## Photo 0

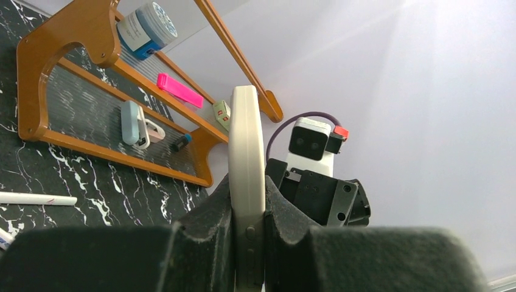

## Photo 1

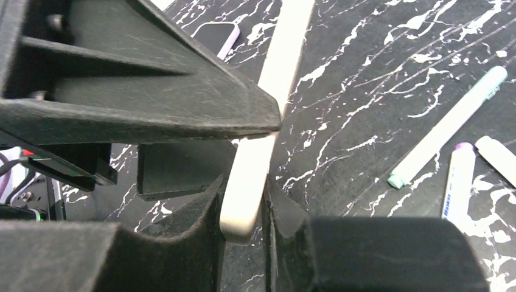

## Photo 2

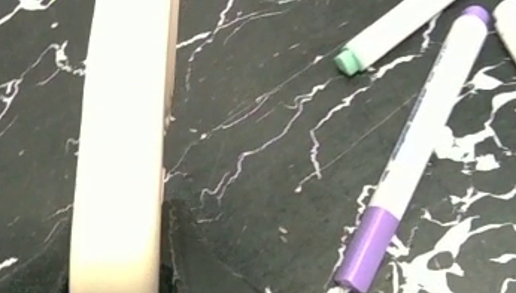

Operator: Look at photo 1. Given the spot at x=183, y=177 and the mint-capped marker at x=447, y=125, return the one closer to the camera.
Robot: spot at x=183, y=177
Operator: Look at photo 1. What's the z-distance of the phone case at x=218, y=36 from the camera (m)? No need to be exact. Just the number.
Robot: 0.37
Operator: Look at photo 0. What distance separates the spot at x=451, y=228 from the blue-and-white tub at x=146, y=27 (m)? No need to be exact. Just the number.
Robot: 0.84
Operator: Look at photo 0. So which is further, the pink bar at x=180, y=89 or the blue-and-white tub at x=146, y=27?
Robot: pink bar
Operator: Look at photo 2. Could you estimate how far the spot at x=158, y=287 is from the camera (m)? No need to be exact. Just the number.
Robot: 0.10
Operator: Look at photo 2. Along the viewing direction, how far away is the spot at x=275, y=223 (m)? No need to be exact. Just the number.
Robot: 0.26
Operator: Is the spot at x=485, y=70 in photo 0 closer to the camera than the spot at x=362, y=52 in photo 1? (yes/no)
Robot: No.
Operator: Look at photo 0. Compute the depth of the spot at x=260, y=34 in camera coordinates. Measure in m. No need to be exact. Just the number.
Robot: 0.80
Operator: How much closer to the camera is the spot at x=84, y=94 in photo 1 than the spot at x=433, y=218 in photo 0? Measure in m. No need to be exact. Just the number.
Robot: 0.61
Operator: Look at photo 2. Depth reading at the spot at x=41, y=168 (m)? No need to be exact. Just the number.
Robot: 0.29
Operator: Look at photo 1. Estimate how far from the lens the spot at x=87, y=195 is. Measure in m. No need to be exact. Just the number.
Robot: 0.34
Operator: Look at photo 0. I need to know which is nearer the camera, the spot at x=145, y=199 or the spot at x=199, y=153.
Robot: spot at x=145, y=199
